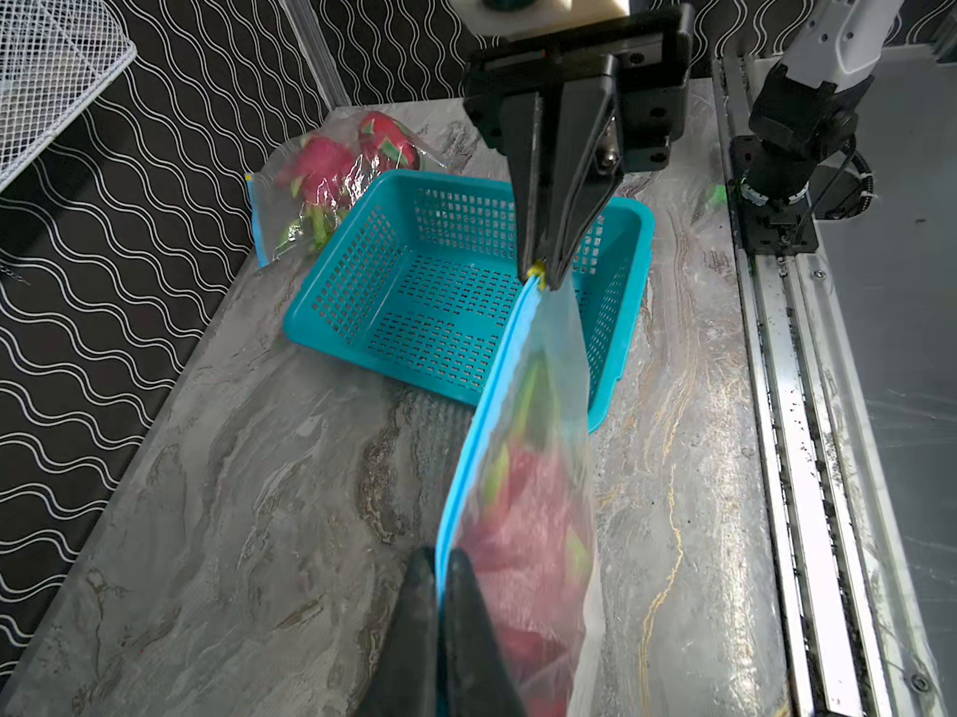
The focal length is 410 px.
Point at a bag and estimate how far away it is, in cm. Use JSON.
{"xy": [316, 175], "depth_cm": 58.1}
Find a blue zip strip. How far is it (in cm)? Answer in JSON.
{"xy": [485, 418], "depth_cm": 10.9}
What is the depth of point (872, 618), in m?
0.315
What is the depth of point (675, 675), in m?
0.325
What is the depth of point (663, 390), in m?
0.435
